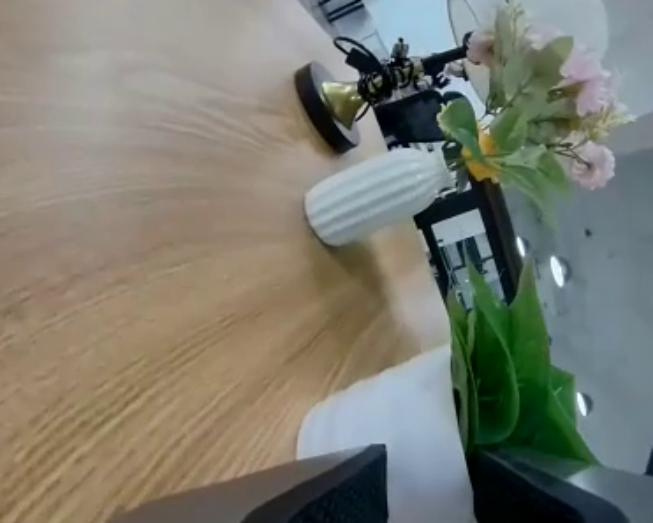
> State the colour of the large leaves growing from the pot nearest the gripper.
Bright green
> What's farther from the viewpoint: the spot at (303, 152) or the spot at (236, 453)?
the spot at (303, 152)
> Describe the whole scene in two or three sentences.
The view is turned on its side and shows a light wooden tabletop with a white vase of pink and yellow flowers, a white pot holding a leafy green plant, and an object with a round black base and a brass-coloured part. The gripper's jaws are at the bottom edge, close to the white pot. Behind the table are dark furniture and a pale ceiling with round lights.
> In this image, which is closer: the spot at (613, 310) or the spot at (249, 432)?
the spot at (249, 432)
> I need to know which of the spot at (201, 155) and the spot at (358, 374) is farther from the camera.
the spot at (358, 374)
> what is distance of the ribbed white vase seen at (372, 199) to the camera
215 millimeters
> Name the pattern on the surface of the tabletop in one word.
Woodgrain
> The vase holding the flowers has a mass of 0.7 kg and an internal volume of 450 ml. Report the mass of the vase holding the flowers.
The vase has a mass of 0.7 kg.
